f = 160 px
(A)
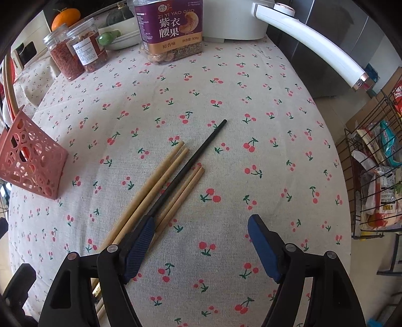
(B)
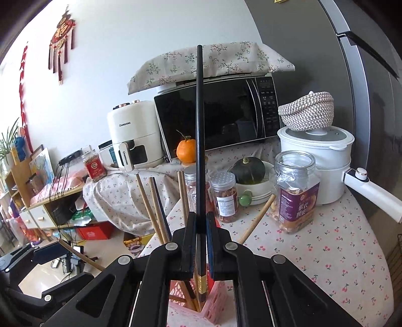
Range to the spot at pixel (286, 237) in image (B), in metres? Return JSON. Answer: {"result_m": 0.288}
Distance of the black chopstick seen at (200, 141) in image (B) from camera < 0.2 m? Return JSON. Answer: {"result": true}
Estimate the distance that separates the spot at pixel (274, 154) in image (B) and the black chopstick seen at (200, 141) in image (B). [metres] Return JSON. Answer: {"result_m": 0.599}
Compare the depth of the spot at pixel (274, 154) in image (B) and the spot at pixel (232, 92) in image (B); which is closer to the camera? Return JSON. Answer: {"result": "spot at pixel (232, 92) in image (B)"}
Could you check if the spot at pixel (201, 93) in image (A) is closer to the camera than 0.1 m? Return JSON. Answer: {"result": false}
